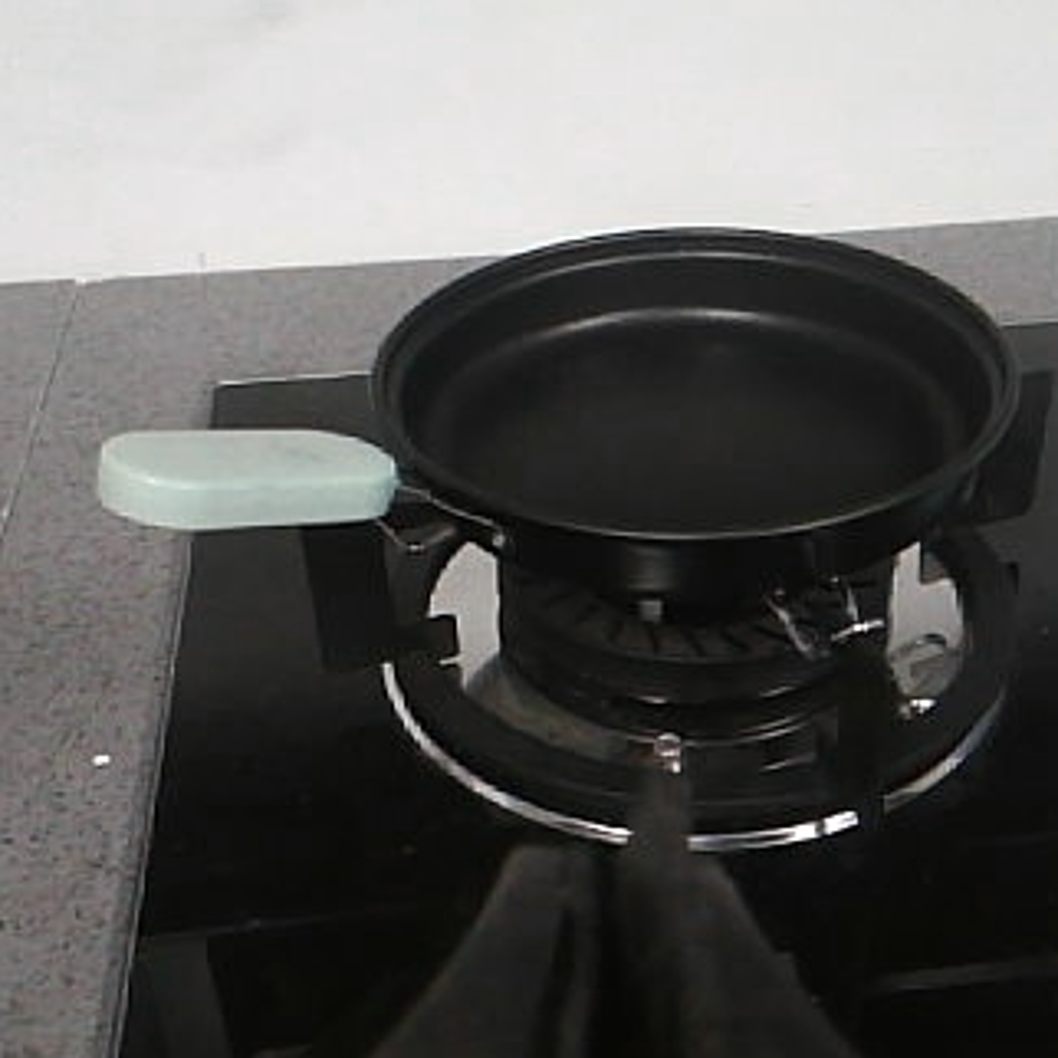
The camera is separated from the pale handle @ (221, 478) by 32 centimetres.
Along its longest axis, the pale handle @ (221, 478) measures 6 centimetres.
